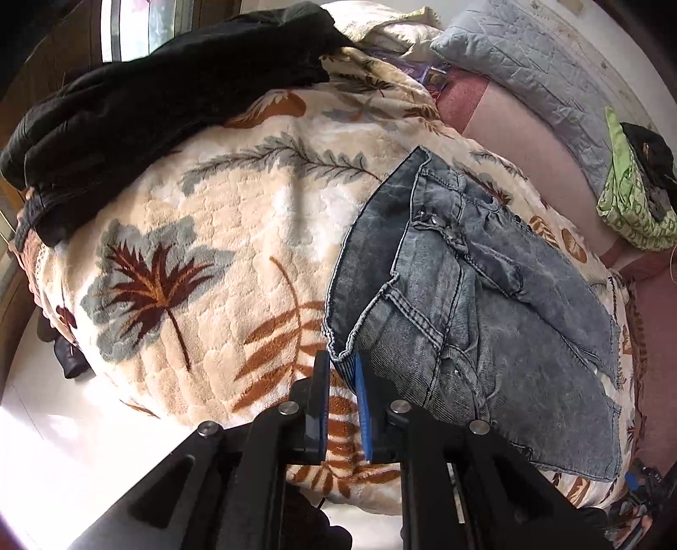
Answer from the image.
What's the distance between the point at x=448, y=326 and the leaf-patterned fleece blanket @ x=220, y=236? 20.0 cm
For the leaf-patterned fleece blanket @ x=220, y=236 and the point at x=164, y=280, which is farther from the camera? The leaf-patterned fleece blanket @ x=220, y=236
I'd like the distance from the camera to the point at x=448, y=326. 19.5 cm
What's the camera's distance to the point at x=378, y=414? 7.6 cm
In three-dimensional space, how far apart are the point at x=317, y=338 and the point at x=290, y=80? 41.2 cm
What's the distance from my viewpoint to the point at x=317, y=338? 17.8 cm
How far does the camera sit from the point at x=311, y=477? 15.3 cm
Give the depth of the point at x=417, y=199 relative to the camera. 26.6 cm
